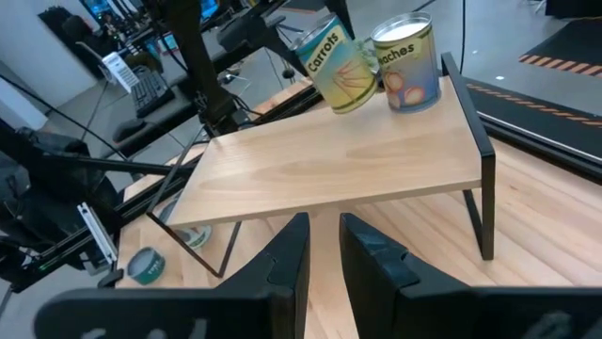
how far sideways is the can located at (402,37) from the tool tip
Answer in a sentence.
To be in line with the can located at (402,37), the fingertips should slide 10.0 centimeters right.
How far does the arm still need to advance before the fingertips are even with the can located at (402,37)? Answer in a sentence.
Counting only the direction the gripper points, the can located at (402,37) is ahead of the jaw tips by 25.9 centimeters.
Looking at the wrist feed, should the fingers be moved up or down to point at the can located at (402,37)? Answer in a sentence.
Going by the hand-eye camera, the hand must shift toward the can located at (402,37) up.
